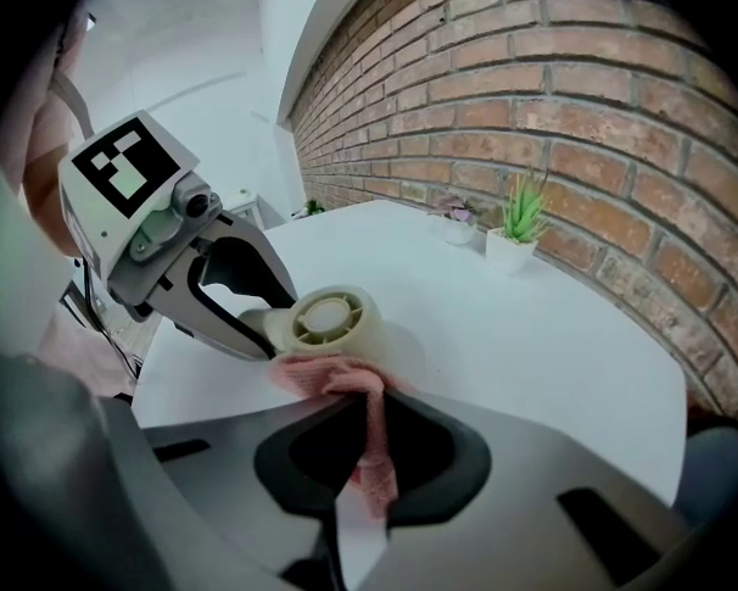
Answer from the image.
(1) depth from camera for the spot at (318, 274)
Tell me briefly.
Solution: The depth is 25.1 centimetres.
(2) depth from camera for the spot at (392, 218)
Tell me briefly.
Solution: The depth is 40.5 centimetres.
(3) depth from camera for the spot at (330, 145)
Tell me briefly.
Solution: The depth is 78.5 centimetres.
